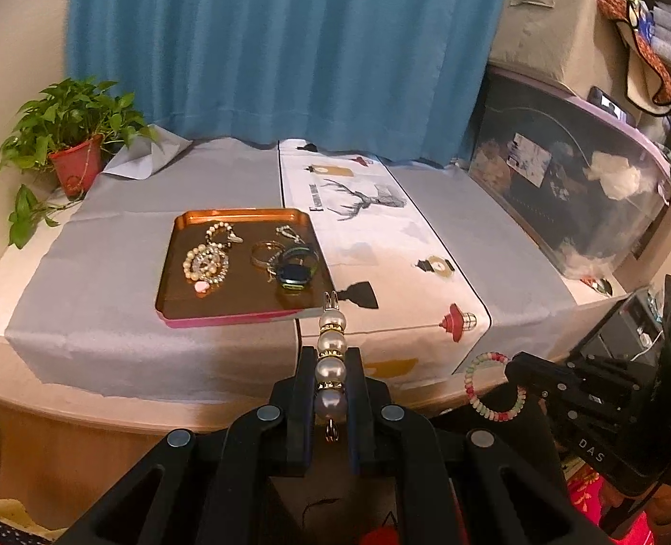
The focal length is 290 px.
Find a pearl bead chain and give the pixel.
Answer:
(332, 337)

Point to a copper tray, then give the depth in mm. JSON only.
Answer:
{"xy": [179, 299], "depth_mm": 366}

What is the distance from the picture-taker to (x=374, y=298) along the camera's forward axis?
434 millimetres

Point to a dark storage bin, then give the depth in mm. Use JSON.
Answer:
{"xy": [567, 184], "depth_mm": 556}

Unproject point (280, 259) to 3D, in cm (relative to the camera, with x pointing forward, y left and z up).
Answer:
(42.0, 7.9, 1.9)

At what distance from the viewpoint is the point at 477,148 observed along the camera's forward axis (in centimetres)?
90.2

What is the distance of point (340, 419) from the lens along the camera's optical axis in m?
0.10

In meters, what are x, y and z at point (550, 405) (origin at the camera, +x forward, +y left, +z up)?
(0.143, -0.145, -0.087)

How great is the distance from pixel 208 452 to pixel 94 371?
1.337 ft

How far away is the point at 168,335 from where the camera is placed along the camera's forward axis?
0.32 m

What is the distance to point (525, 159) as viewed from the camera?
679 mm

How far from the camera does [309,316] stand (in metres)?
0.39

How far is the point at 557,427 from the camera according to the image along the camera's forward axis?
0.403ft

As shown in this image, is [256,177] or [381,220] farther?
[256,177]

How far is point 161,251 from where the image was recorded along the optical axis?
0.43m

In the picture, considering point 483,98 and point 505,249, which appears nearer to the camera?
point 505,249

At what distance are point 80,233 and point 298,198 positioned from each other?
476 mm

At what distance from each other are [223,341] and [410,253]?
0.36 meters

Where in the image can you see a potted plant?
(69, 145)

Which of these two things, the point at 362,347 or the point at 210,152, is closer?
the point at 362,347

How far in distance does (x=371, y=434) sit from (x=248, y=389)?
37.2 centimetres
